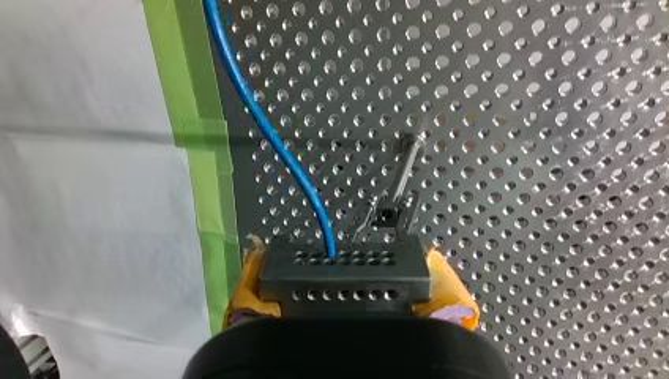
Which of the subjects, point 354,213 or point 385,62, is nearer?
point 385,62

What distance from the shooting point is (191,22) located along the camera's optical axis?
0.361 metres

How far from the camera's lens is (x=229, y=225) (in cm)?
43.1

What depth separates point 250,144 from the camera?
0.391m

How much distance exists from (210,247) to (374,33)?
0.245 metres

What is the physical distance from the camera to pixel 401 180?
0.287 metres

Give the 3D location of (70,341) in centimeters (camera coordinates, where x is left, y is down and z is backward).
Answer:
(33.6, 17.5, -60.2)

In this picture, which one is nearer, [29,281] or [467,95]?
[467,95]

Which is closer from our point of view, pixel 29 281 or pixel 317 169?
pixel 317 169

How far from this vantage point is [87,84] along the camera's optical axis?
0.411 m

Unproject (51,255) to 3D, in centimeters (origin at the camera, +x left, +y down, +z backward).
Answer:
(31.7, 5.8, -53.1)

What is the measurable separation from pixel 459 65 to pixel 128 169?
1.001 ft

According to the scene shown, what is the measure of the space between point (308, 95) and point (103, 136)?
201 millimetres

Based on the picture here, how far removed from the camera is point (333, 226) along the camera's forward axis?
40.6 cm

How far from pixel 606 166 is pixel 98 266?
0.489 meters

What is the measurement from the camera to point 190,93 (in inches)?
15.22

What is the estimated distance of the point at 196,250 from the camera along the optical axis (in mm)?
456
